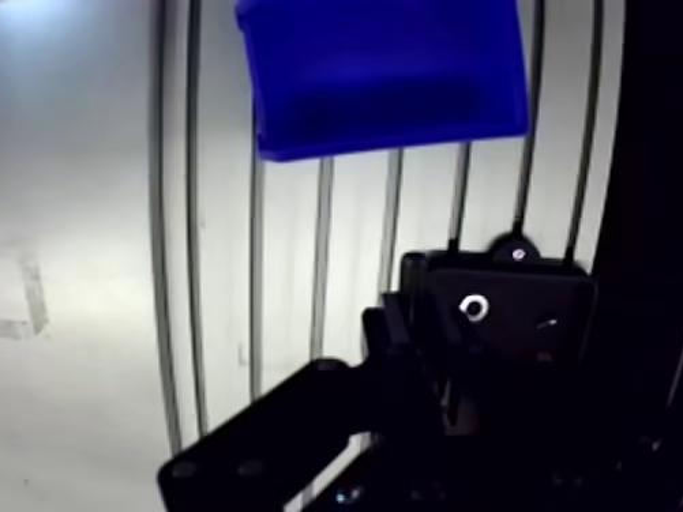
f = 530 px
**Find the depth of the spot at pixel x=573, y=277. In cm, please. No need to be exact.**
38 centimeters

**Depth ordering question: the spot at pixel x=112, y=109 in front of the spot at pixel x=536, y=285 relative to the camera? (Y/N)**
Y

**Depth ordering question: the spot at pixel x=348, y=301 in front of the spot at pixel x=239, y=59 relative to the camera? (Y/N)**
N

